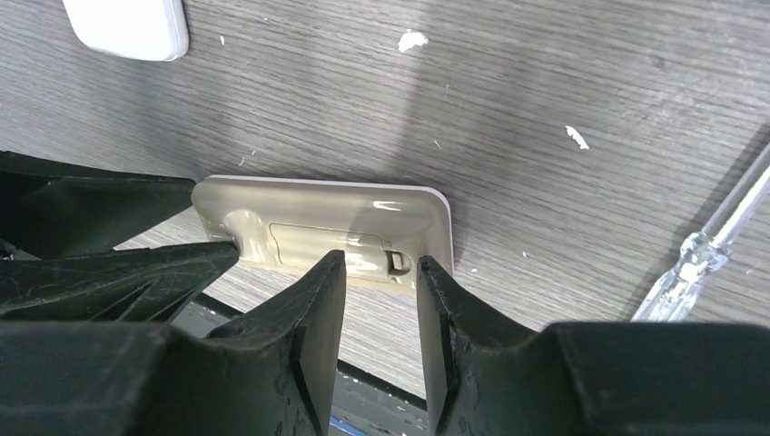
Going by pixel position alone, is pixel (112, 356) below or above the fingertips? below
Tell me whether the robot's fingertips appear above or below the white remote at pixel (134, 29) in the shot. below
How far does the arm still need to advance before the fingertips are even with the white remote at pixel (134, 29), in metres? 0.077 m
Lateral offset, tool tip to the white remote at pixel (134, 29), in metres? left by 0.100 m
